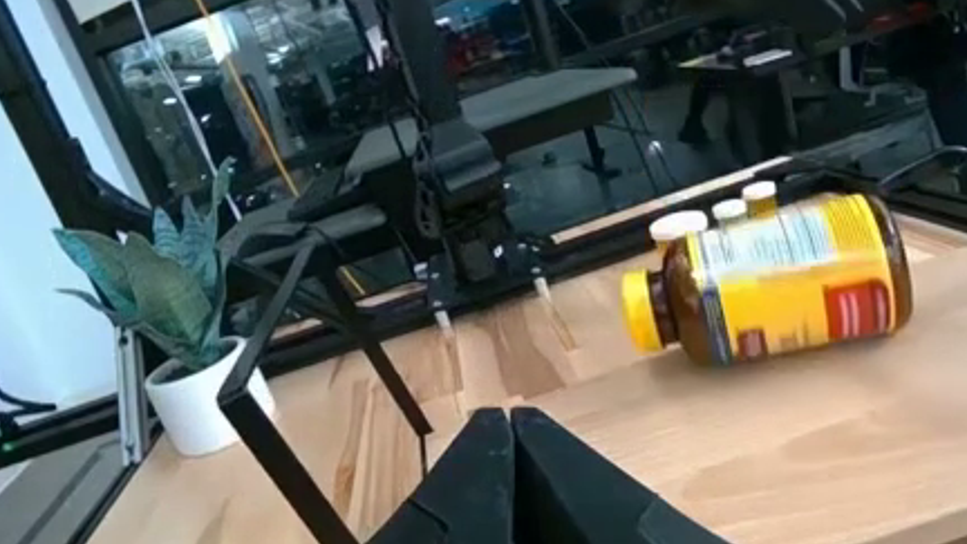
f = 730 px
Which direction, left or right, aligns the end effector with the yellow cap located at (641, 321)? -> right
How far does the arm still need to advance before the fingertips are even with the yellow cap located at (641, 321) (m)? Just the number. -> 0.293
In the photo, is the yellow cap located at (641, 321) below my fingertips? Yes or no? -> No
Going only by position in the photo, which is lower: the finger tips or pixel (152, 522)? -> Pixel (152, 522)
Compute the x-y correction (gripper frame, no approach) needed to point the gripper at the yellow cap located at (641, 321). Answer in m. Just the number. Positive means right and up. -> 0.097, -0.097
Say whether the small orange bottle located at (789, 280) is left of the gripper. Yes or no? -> No
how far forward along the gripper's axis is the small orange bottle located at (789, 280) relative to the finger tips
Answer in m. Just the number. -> 0.248
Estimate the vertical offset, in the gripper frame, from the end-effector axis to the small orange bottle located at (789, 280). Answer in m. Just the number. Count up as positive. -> -0.058
